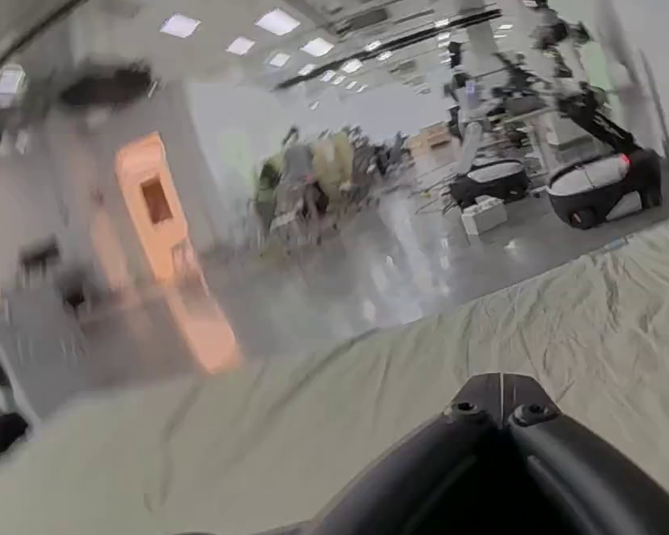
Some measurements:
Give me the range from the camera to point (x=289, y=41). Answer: around 6.80 m
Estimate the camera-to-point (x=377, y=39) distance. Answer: around 6.44 m
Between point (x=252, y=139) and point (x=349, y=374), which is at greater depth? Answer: point (x=252, y=139)
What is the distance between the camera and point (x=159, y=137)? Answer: around 7.12 m
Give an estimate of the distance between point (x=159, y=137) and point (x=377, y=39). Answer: around 3.85 m
